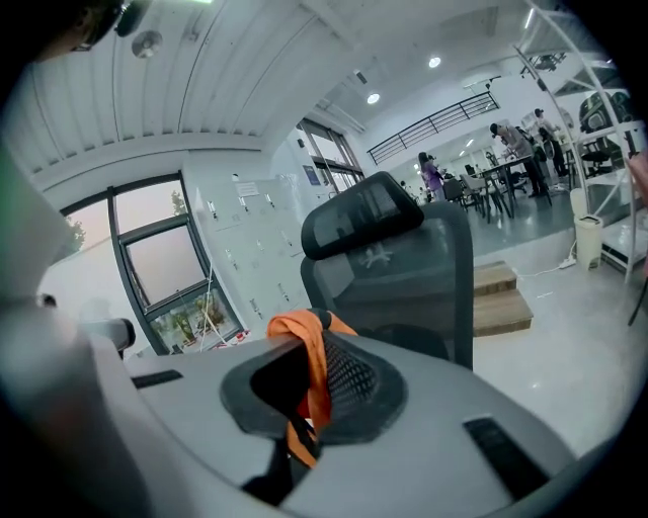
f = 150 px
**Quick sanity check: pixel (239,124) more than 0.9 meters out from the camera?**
yes

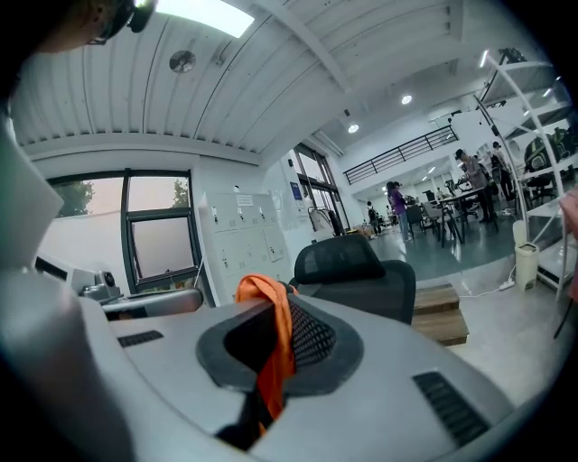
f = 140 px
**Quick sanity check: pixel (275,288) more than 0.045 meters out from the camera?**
yes

